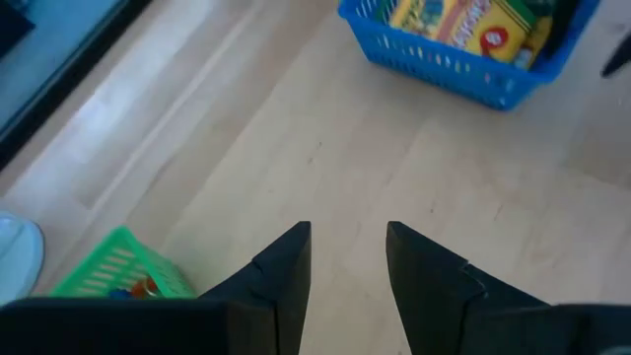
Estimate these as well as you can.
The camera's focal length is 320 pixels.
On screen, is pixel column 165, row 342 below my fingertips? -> Yes.
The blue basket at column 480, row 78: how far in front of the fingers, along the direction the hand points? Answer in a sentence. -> Counting only the direction the gripper points, the blue basket at column 480, row 78 is ahead of the jaw tips by 13.1 cm.
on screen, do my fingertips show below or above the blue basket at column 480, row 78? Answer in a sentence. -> The fingertips appear below the blue basket at column 480, row 78 in the image.
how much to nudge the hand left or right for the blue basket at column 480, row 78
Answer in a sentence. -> To line the gripper up with the blue basket at column 480, row 78, it needs to move 10.0 cm to the right.
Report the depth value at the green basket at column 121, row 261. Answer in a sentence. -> The camera sees the green basket at column 121, row 261 at a depth of 22.5 cm.
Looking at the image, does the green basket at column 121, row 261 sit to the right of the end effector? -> no
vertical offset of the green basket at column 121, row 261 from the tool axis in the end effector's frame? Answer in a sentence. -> In gripper coordinates, the vertical delta from the gripper's pointing axis to the green basket at column 121, row 261 is 7.6 cm down.
